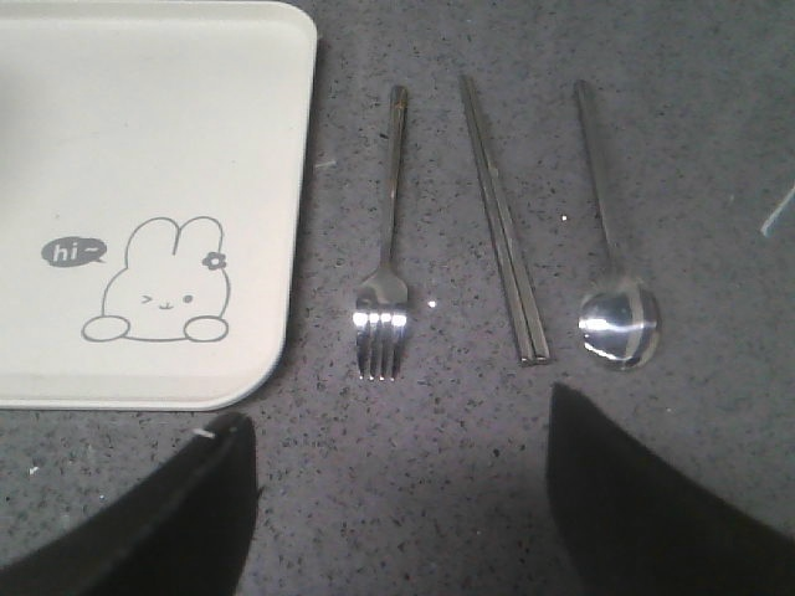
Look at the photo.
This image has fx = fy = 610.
Query: In the wrist camera's image, what's the vertical gap between the white plate at (153,117) and the gripper's pointing direction? Reply in plain English.
Result: In the gripper frame, the vertical correction needed to align with the white plate at (153,117) is 3.6 cm up.
Query: How far forward is the fork at (381,294), measured from the fingertips along where the gripper points? Reply in plain English.
Result: Counting only the direction the gripper points, the fork at (381,294) is ahead of the jaw tips by 17.9 cm.
Query: Fingertips: closer than 9.4 cm to the spoon at (619,313)? (yes/no)
Result: No.
Query: how much do we shift the wrist sideways to center the fingers on the fork at (381,294)
Reply in plain English.
Result: The horizontal offset in the image from the tool tip to the fork at (381,294) is 1.0 cm left.
Query: Distance from the jaw tips to the white plate at (153,117) along the approach axis? Reply in plain English.
Result: Measured along the approach axis, the fingertips are short of the white plate at (153,117) by 26.8 cm.
